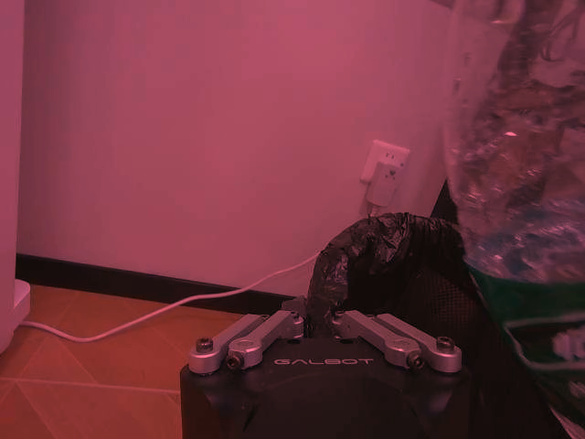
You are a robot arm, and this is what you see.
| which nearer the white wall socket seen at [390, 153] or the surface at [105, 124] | The surface at [105, 124] |
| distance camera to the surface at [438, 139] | 72.5 centimeters |
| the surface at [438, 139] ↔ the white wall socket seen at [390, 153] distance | 10.4 centimeters |
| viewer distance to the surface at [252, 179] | 69.9 centimeters |
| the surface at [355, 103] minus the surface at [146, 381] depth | 11.6 centimeters |
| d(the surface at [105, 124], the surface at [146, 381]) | 43.4 centimeters |
